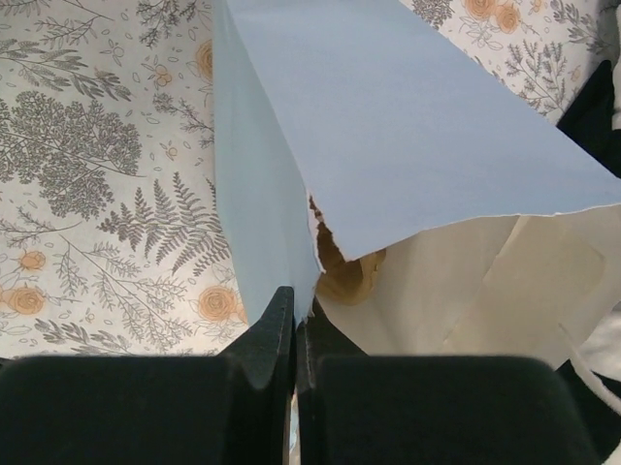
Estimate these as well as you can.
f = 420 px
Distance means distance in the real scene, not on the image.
pixel (103, 47) → pixel (543, 108) length = 19 in
lens-to-pixel (197, 288) distance = 17 in
estimated depth of pixel (75, 178) = 15 in
pixel (53, 60) depth estimate = 14 in
camera proximity pixel (543, 108) vs pixel (103, 47) = pixel (103, 47)
distance camera to pixel (545, 101) = 20 in
camera range to pixel (343, 282) = 12 in
